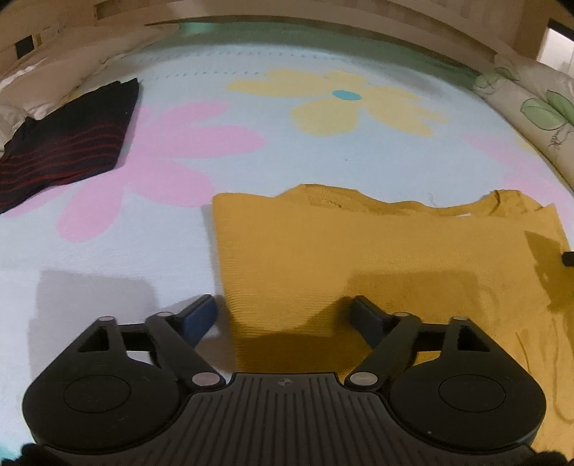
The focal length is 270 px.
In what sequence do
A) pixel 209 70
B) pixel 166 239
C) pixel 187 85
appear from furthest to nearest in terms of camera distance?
pixel 209 70, pixel 187 85, pixel 166 239

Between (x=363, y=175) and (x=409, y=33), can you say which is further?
(x=409, y=33)

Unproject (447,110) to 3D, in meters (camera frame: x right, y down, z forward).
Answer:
(0.311, -0.253, 0.401)

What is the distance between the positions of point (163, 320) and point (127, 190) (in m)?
0.152

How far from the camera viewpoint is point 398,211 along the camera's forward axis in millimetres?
206

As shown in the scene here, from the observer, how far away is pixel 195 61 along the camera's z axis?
16.10 inches

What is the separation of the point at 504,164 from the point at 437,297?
1.111 ft

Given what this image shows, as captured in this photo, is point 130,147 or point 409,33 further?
point 409,33

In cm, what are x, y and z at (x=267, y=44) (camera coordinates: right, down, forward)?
(-4.3, -46.5, 50.7)

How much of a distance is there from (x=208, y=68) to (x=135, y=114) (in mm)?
189

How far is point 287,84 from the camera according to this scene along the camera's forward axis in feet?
1.173

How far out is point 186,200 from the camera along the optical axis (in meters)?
0.193

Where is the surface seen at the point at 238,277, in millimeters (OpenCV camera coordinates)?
(-27, 20, 151)

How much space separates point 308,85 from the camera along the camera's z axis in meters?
0.361

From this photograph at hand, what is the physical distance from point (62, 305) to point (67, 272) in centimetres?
2.6

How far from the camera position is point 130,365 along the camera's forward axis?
0.200 feet

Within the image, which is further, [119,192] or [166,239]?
[119,192]

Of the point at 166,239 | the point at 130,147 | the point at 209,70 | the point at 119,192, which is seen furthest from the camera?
the point at 209,70

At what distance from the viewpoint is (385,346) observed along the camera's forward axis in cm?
7.9

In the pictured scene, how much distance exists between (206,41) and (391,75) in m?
0.458

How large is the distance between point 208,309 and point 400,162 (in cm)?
23.8

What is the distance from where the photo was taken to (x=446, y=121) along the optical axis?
0.362 metres

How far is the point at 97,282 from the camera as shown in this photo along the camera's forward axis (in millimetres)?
142
